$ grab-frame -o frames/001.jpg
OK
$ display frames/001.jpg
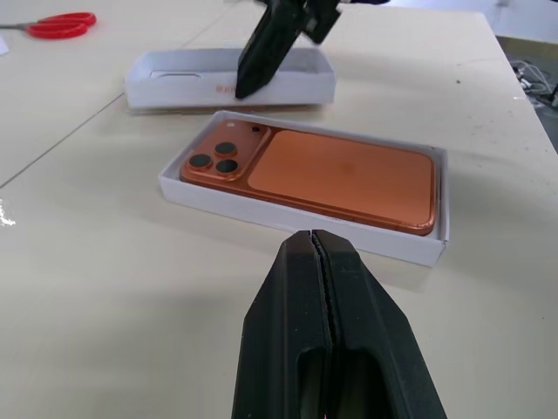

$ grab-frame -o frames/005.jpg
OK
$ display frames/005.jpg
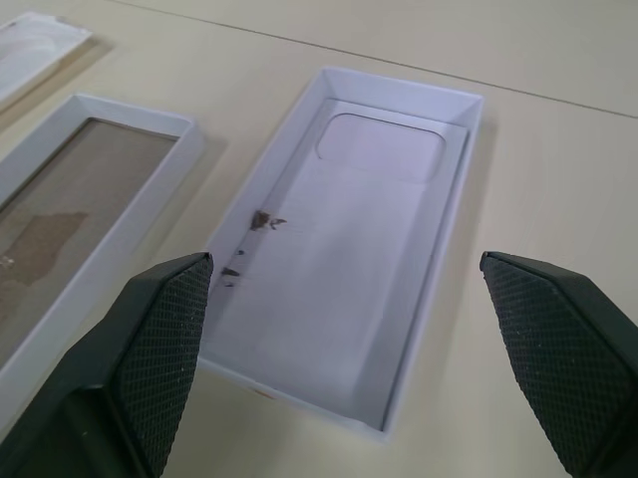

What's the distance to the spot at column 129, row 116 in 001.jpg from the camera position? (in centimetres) About 31.6 centimeters.
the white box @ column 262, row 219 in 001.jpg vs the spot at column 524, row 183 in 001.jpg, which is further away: The spot at column 524, row 183 in 001.jpg is deeper.
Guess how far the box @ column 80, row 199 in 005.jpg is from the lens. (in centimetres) 25.4 centimeters or so.
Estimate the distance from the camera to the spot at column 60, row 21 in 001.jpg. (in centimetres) Roughly 49.0 centimeters.
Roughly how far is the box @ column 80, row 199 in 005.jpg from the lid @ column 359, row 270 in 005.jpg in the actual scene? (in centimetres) It comes to 18.6 centimeters.
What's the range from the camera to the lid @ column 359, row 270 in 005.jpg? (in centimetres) Roughly 20.8 centimeters.
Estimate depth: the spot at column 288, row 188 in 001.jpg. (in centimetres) 20.8 centimeters.
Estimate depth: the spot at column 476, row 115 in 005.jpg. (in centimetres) Close to 24.8 centimeters.
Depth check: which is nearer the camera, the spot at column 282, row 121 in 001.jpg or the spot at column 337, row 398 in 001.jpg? The spot at column 337, row 398 in 001.jpg is closer to the camera.
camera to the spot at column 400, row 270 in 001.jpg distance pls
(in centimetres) The spot at column 400, row 270 in 001.jpg sits about 19.5 centimeters away.
